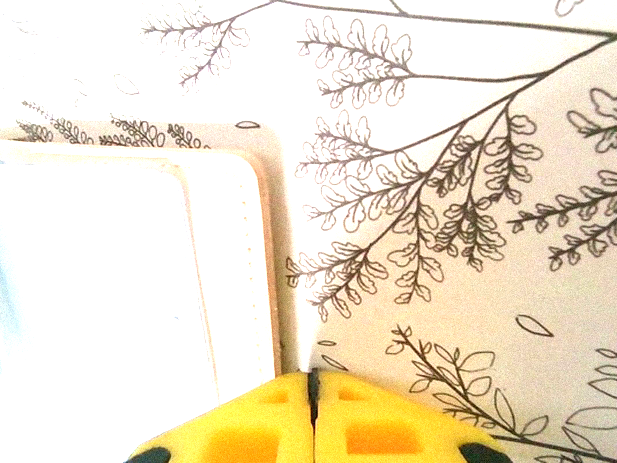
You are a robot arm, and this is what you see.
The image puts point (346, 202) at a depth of 78 millimeters.
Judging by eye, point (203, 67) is 81 millimeters from the camera.
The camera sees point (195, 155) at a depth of 83 millimeters.
